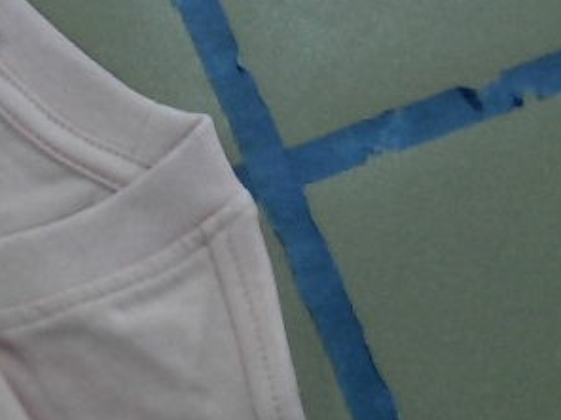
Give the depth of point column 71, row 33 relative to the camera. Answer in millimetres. Roughly 206 mm.
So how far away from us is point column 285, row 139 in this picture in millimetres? Estimated at 202 mm.
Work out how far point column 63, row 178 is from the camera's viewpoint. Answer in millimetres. 194 mm, roughly.
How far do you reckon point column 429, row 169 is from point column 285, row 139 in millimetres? About 33 mm apart.
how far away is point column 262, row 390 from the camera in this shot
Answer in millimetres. Maybe 183 mm.
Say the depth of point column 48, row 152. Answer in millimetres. I'd say 196 mm.
